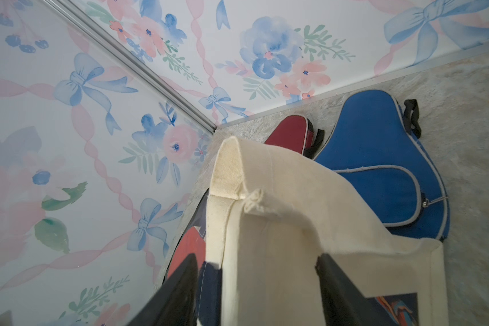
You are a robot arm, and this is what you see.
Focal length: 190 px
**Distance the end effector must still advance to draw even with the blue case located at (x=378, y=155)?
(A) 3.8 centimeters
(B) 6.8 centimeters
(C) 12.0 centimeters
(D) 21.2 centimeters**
D

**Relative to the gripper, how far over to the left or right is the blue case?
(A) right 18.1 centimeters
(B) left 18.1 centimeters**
A

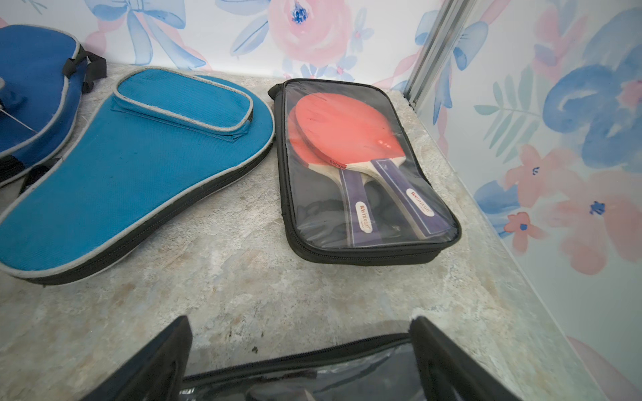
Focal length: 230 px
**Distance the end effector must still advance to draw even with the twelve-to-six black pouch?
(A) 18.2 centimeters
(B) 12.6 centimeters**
B

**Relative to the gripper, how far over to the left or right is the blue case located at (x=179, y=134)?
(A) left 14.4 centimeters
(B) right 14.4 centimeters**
A

